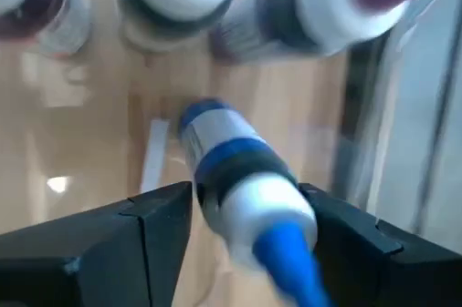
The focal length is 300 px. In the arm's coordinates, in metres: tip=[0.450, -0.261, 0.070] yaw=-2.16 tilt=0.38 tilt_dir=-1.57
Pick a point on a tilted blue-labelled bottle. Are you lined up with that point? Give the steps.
Tilted blue-labelled bottle: at (233, 184)
Going straight down, the gripper lands at: (202, 158)
Offset right in the image ≈ -0.015 m (as if seen from straight overhead; perspective puts the point's pixel right of the landing spot)
Offset up in the image ≈ 0.012 m (as if seen from straight overhead; perspective puts the point's pixel below the landing spot)
Image right, in the arm's axes = (cos(yaw), sin(yaw)) = (cos(-2.16), sin(-2.16)) = (-0.556, -0.831)
Image up, in the arm's axes = (-sin(yaw), cos(yaw)) = (0.831, -0.556)
Move = offset right × image right + offset up × image up = -0.015 × (-0.556, -0.831) + 0.012 × (0.831, -0.556) = (0.018, 0.006) m
New position = tip + move = (0.450, -0.261) + (0.018, 0.006) = (0.468, -0.255) m
Length of the move = √(0.018² + 0.006²) = 0.019 m
Lined up (within 0.02 m)? 0.019 < 0.02, so yes
